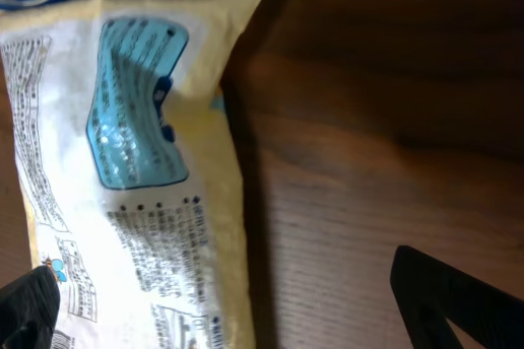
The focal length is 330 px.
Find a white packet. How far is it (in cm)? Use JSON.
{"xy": [116, 56], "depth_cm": 10.5}
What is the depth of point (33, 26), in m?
0.131
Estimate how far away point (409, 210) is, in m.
0.129
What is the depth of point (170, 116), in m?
0.119
